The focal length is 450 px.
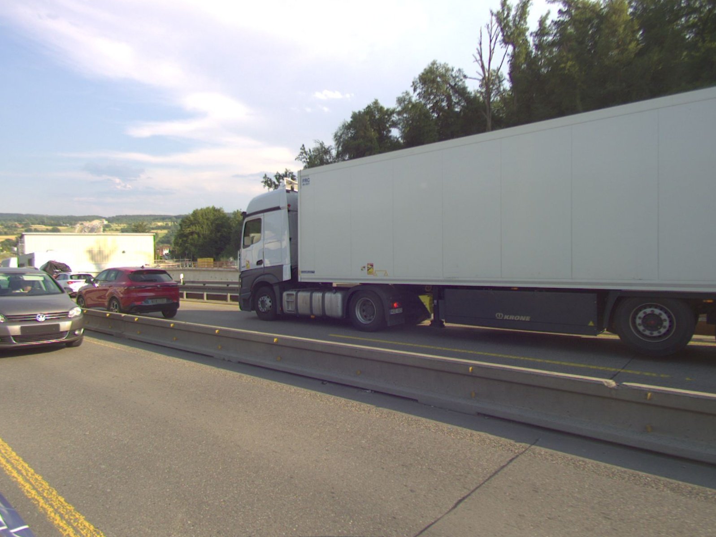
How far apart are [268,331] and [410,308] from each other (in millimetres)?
3458

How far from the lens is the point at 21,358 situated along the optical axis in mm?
7331

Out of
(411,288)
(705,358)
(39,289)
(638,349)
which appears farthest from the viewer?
(411,288)

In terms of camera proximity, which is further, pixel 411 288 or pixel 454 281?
pixel 411 288

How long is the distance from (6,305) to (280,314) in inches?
242

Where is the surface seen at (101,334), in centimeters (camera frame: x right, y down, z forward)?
(-594, 149, 1012)

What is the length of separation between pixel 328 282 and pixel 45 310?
19.7ft

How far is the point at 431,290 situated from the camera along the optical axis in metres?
11.7

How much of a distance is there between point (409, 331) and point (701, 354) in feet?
17.1

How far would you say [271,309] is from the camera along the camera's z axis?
1261cm

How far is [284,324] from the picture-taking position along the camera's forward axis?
12016 mm

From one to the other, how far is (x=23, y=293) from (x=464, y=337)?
29.1 feet

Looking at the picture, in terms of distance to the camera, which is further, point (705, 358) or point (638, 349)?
point (638, 349)

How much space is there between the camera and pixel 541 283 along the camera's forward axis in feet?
26.4

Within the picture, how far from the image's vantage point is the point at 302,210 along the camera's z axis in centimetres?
1160

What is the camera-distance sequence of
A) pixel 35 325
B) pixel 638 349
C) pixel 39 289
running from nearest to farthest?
pixel 638 349 → pixel 35 325 → pixel 39 289

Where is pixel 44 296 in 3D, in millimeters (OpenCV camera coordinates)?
(-6368, 550, 8803)

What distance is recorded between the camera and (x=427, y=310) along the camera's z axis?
412 inches

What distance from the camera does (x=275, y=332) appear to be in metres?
10.5

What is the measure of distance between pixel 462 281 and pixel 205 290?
15222 millimetres

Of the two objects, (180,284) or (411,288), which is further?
(180,284)

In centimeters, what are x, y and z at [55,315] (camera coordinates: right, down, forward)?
(-594, 90, 852)

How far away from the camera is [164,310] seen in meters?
12.4
